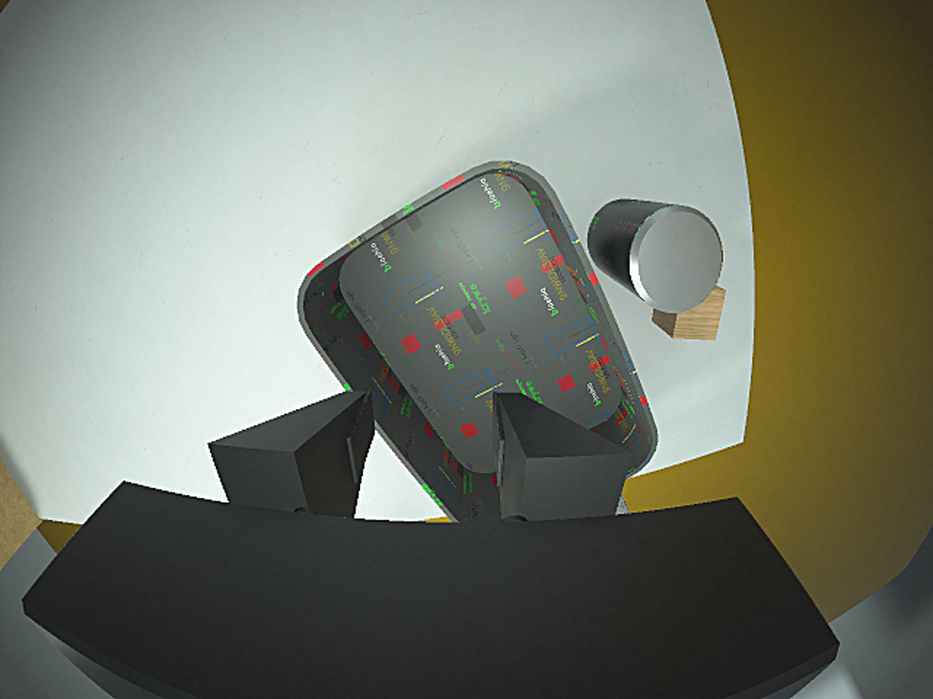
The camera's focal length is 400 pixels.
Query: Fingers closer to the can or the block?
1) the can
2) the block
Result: 1)
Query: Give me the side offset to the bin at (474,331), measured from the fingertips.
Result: 0.019 m to the right.
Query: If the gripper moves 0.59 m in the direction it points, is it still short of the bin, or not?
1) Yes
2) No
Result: 2)
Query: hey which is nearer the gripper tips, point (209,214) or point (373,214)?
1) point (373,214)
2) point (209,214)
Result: 1)
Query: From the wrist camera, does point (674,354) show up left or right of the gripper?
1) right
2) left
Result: 1)
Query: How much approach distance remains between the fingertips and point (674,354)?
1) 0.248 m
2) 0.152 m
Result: 1)
